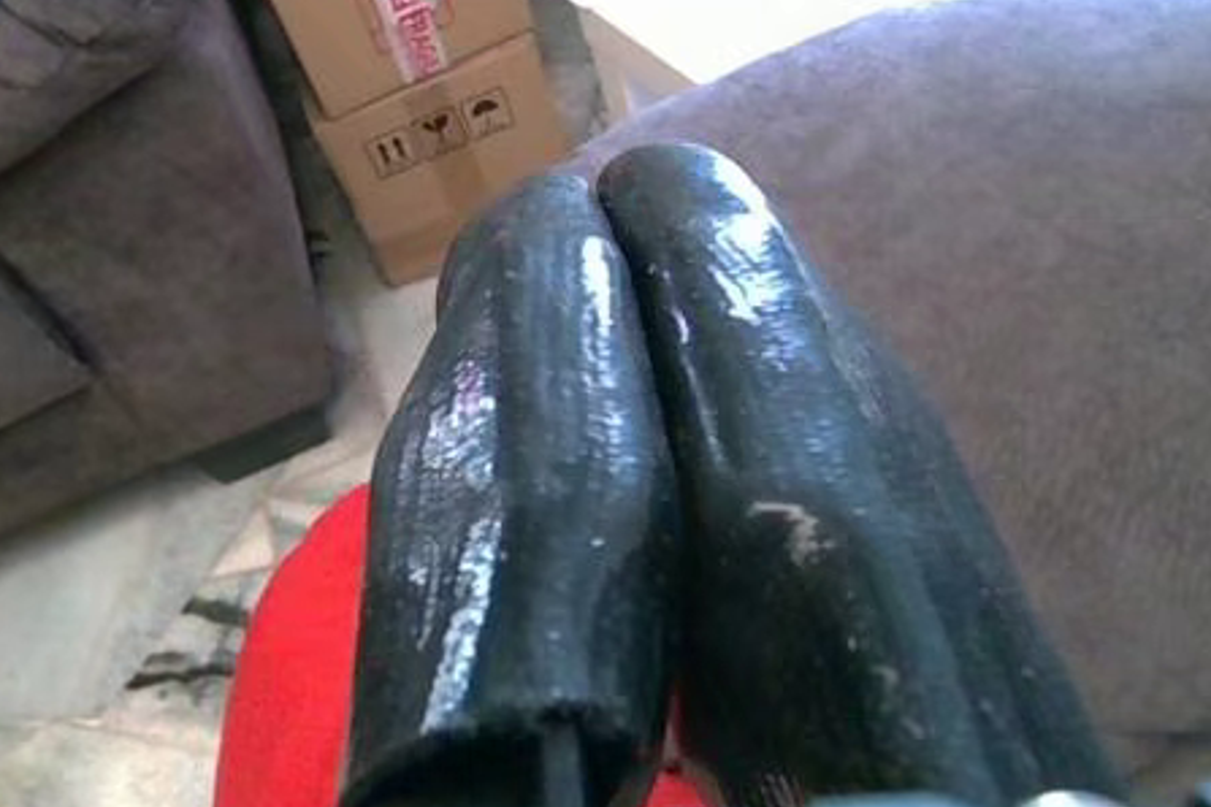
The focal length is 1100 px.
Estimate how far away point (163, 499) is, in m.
1.09
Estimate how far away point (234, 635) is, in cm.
96.7
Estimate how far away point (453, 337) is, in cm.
6.8
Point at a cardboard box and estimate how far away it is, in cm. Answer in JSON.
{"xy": [426, 155], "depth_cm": 111.3}
